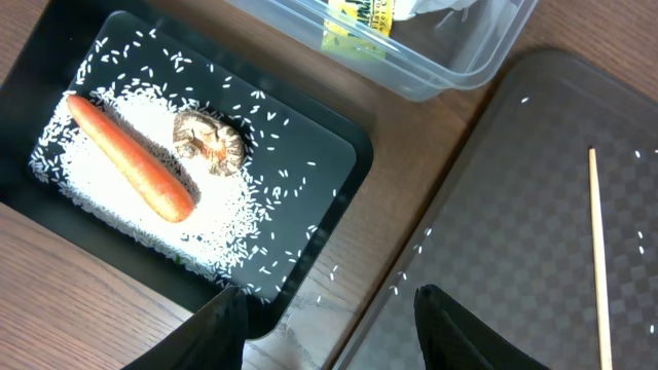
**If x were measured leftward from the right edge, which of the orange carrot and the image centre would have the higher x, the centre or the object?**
The object

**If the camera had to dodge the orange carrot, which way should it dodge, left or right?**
Right

